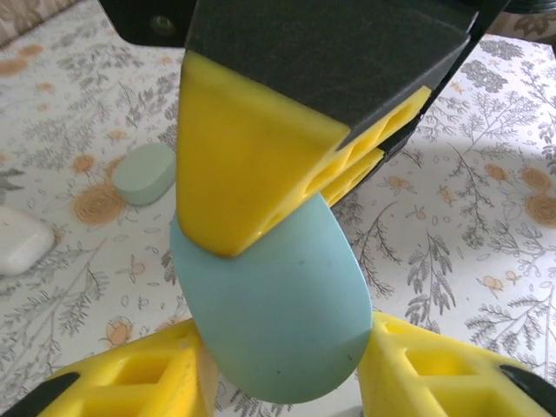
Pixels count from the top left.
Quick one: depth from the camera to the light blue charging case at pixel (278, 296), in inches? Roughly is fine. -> Around 3 in.
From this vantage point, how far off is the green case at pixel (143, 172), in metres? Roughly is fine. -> Around 0.28 m.
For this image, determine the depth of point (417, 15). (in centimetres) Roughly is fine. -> Around 6 cm.
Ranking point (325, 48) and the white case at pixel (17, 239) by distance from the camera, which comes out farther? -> The white case at pixel (17, 239).
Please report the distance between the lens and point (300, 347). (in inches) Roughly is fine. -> Around 3 in.
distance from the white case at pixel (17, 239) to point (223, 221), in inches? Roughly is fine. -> Around 10 in.
